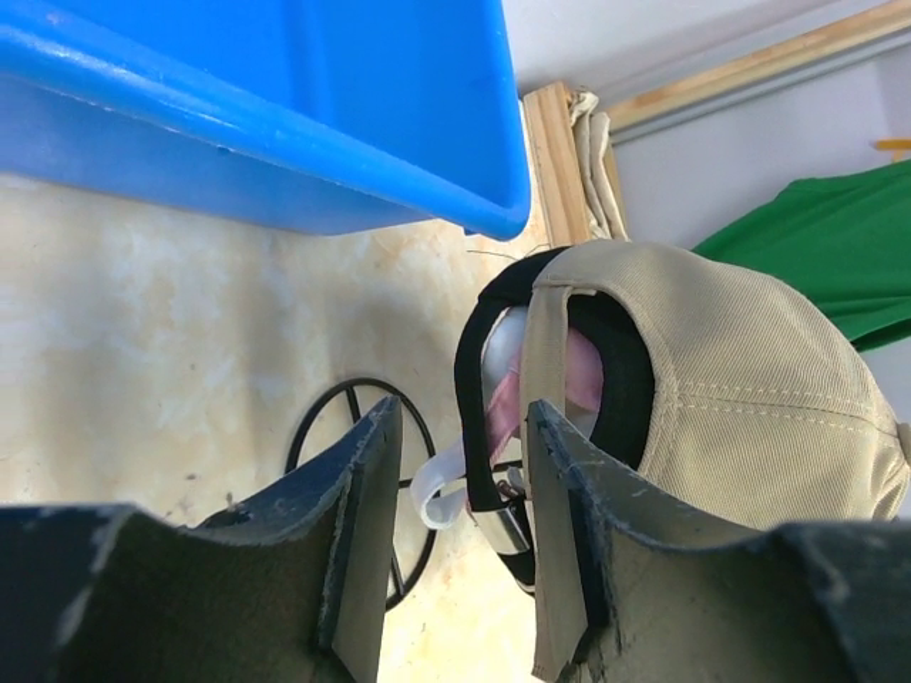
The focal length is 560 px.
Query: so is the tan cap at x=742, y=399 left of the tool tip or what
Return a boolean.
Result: false
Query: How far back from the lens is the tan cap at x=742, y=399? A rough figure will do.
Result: Approximately 19 cm.
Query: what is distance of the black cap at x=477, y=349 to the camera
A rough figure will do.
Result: It's roughly 23 cm from the lens.
